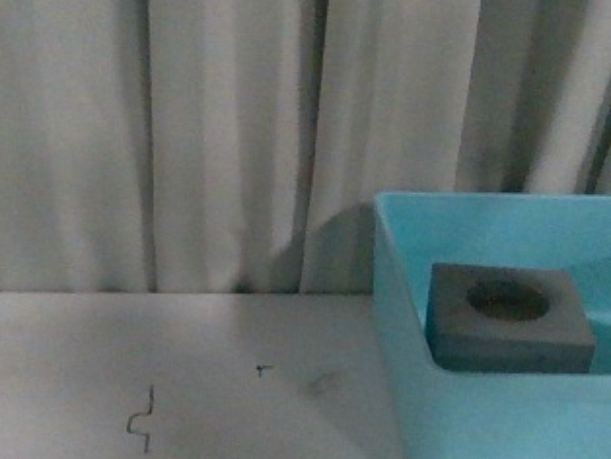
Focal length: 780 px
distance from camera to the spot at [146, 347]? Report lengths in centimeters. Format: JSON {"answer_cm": 57.7}
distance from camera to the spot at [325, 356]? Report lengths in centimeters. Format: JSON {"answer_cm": 58.1}
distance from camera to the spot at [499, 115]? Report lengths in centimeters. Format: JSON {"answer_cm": 61.6}
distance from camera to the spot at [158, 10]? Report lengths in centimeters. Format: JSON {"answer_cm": 53.7}
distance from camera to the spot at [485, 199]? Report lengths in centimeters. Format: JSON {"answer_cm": 61.3}
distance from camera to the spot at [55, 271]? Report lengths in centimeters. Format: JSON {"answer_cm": 62.9}
